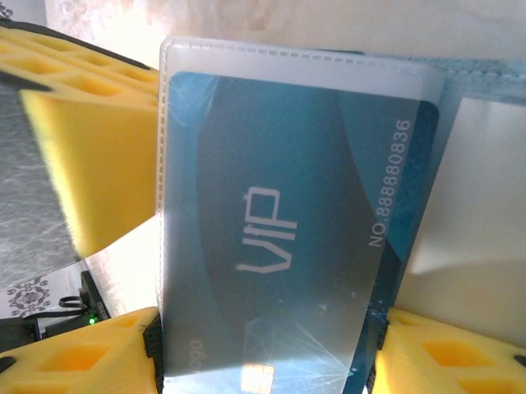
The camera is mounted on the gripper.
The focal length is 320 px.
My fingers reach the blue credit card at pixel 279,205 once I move 0.003m right, 0.041m up and 0.007m back.
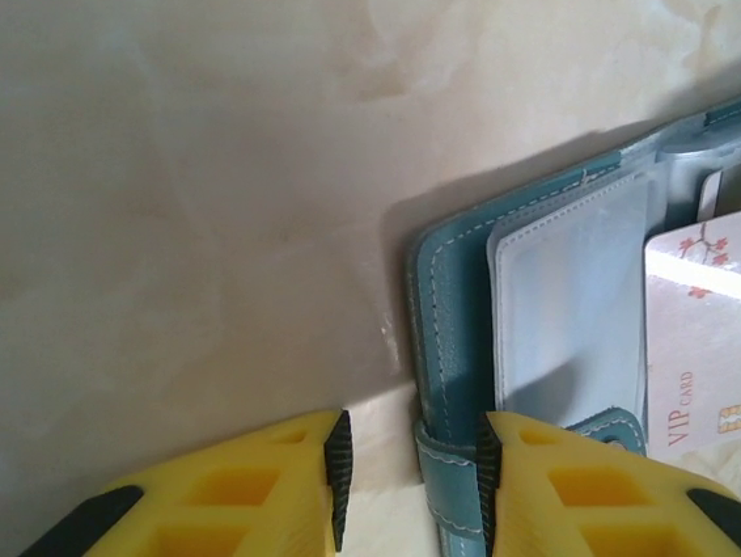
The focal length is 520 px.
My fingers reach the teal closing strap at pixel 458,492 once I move 0.009m right, 0.015m down and 0.000m forward.
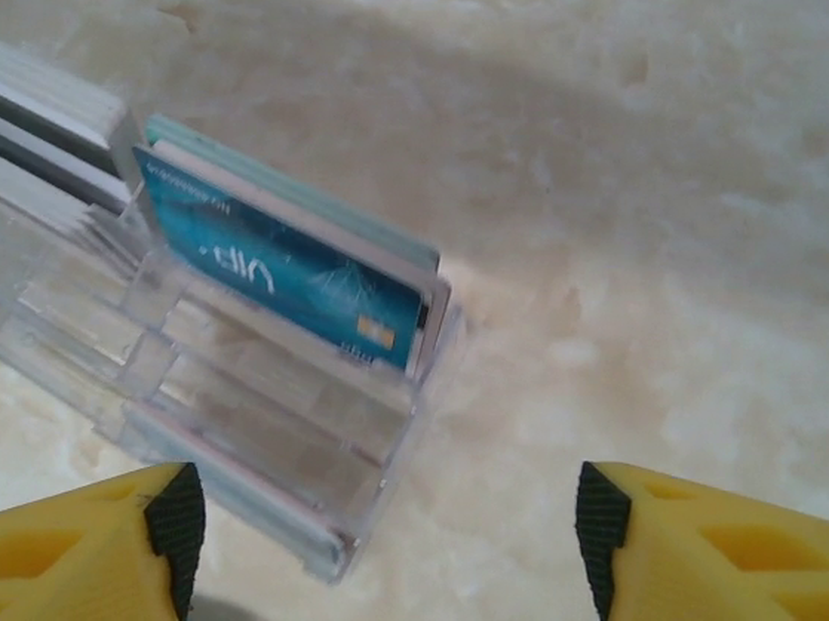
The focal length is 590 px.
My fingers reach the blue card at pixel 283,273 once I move 0.028m left, 0.004m up and 0.072m forward.
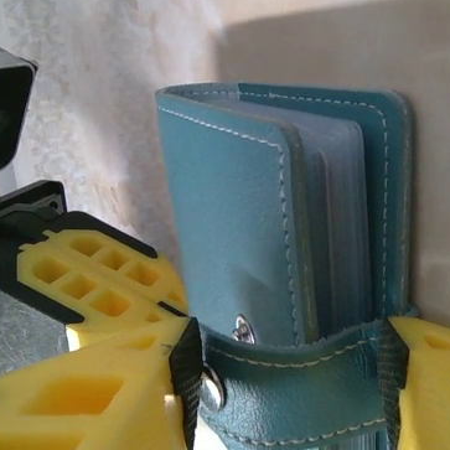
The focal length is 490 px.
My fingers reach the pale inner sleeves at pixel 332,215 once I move 0.007m right, 0.025m up and 0.006m forward.
